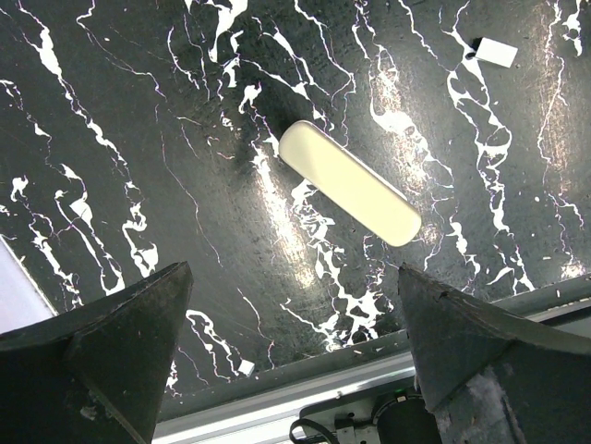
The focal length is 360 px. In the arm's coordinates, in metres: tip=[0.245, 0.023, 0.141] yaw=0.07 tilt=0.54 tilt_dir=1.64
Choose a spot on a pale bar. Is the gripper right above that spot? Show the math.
Pale bar: at (349, 182)
Going straight down, the gripper lands at: (294, 195)
Error right in the picture ≈ 0.034 m
Error up in the picture ≈ 0.020 m
Picture right, in the arm's axes = (cos(yaw), sin(yaw)) = (cos(0.07), sin(0.07)) = (0.998, 0.070)
Picture up, in the arm's axes = (-sin(yaw), cos(yaw)) = (-0.070, 0.998)
Move = error right · picture right + error up · picture up = 0.034 · (0.998, 0.070) + 0.020 · (-0.070, 0.998) = (0.033, 0.022) m
Goal = tip + move = (0.245, 0.023) + (0.033, 0.022) = (0.278, 0.045) m
Length of the move = √(0.033² + 0.022²) = 0.040 m
Lined up (within 0.02 m)? 0.040 ≥ 0.02, so no
